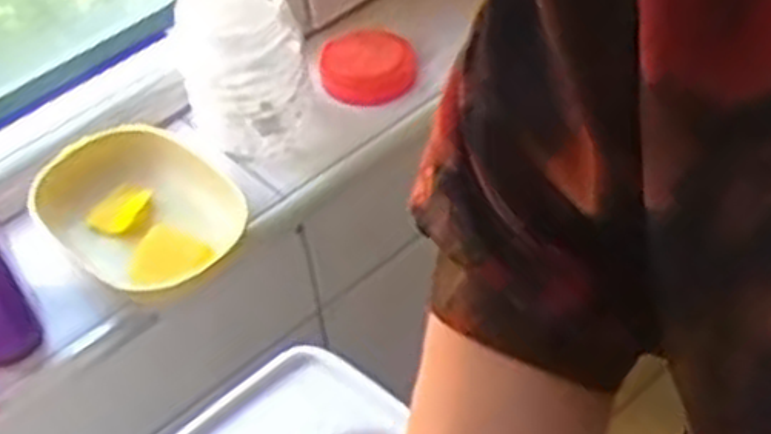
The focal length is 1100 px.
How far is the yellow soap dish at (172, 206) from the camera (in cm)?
73.5
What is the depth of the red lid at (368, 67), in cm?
82.0
